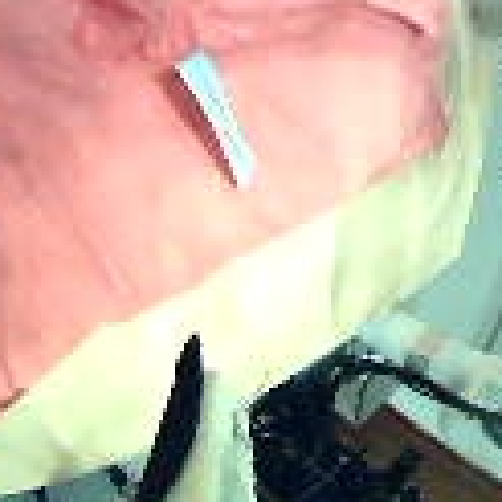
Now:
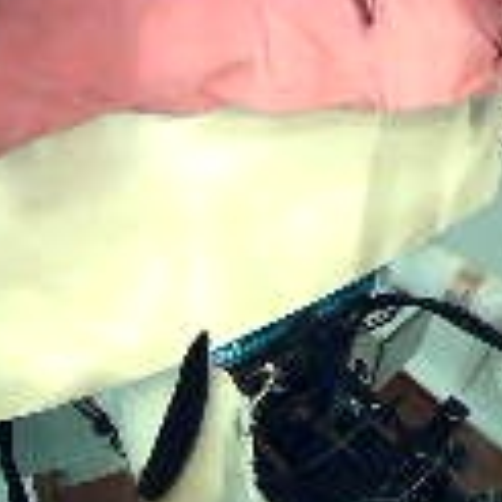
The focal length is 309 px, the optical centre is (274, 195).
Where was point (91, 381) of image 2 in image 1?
[119, 448]
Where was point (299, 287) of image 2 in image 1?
[279, 364]
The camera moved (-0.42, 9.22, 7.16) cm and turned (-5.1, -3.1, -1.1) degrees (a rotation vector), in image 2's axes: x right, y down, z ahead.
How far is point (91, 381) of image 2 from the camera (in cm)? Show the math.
In image 1: (119, 448)
Lens distortion: too large to triangulate
Estimated depth ≈ 21.8 cm
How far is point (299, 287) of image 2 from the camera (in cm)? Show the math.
In image 1: (279, 364)
Lens distortion: too large to triangulate
Estimated depth ≈ 33.1 cm
